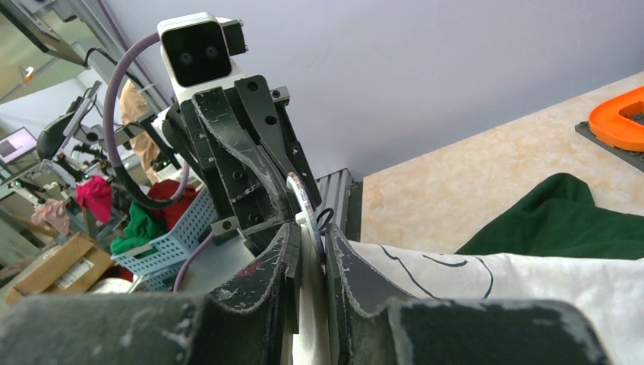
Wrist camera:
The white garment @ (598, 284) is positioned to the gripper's right.
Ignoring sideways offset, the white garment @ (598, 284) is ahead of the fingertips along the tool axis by 3.1 centimetres.
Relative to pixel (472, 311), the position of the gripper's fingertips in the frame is higher.
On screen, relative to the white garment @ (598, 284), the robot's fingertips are higher.
